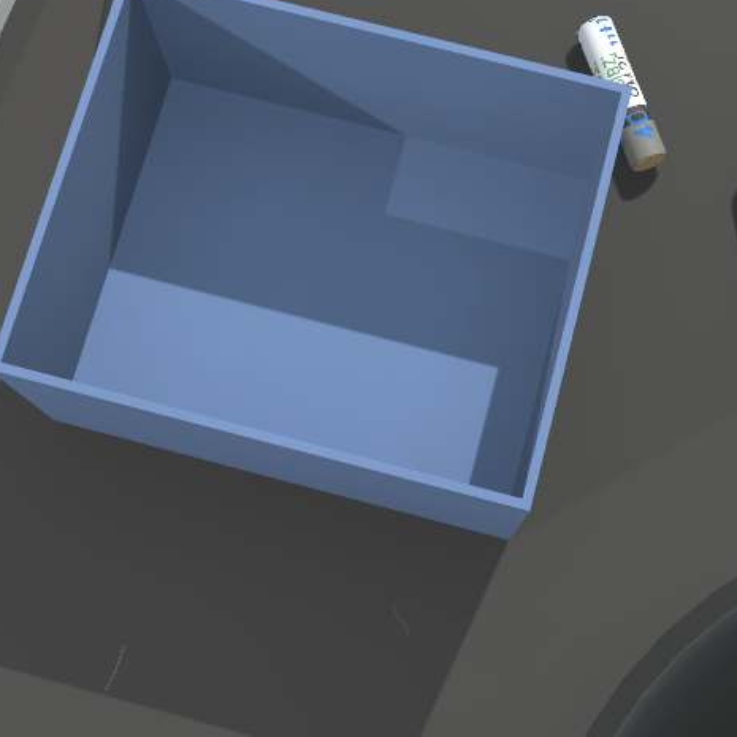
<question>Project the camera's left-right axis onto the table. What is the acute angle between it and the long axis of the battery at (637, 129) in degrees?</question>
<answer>71°</answer>
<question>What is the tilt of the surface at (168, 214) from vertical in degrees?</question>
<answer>90°</answer>
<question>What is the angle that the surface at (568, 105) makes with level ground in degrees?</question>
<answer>90°</answer>
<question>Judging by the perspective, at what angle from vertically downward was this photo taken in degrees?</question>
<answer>13°</answer>
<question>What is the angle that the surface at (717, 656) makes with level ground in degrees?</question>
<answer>64°</answer>
